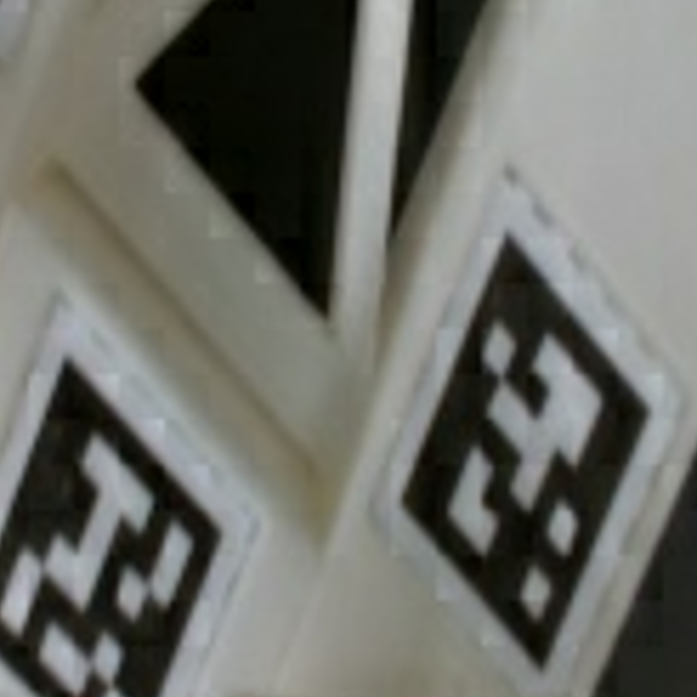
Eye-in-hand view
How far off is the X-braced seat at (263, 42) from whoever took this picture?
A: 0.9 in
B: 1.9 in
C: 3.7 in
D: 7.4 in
D
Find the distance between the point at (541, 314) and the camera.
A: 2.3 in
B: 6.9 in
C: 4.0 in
C
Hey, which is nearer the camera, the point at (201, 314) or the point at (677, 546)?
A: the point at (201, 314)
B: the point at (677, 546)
A
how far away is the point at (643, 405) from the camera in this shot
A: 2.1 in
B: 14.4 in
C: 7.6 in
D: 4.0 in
D
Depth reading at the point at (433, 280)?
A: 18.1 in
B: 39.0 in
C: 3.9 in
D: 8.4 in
C
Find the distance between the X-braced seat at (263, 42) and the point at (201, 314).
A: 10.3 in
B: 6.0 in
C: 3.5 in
C
